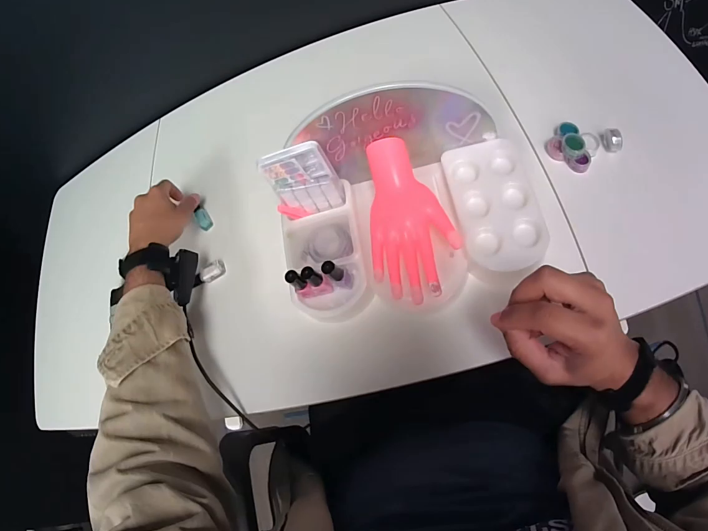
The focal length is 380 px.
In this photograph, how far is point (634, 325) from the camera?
900mm

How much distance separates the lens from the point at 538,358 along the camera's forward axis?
27.0cm

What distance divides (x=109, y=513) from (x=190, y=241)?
15.24 inches

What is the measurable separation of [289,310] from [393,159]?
0.705 feet

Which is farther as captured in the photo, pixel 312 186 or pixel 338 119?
pixel 312 186

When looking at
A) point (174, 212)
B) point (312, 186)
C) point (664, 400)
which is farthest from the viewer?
point (174, 212)

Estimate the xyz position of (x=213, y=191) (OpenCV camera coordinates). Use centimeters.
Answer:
(-21.7, -11.7, 56.1)

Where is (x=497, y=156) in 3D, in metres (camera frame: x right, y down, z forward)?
(0.162, -0.123, 0.398)

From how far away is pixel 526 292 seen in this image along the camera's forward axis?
26.4 centimetres

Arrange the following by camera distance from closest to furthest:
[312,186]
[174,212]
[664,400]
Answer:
[664,400]
[312,186]
[174,212]

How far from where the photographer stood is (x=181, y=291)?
445 millimetres

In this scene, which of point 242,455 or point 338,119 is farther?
point 242,455

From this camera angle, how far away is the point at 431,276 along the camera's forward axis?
1.189 ft

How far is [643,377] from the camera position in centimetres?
24.8

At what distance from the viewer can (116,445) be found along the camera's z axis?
27.5 cm

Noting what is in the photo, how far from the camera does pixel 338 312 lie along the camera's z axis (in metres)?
0.43

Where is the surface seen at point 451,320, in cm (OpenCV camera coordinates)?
(10.5, 5.8, 39.8)

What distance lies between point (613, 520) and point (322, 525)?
0.794 ft

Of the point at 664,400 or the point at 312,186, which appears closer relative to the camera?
the point at 664,400

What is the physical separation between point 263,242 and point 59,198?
67.5 centimetres

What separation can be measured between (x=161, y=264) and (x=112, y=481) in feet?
0.83

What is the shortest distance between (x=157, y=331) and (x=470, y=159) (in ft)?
1.28

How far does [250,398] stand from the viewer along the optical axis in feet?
1.44
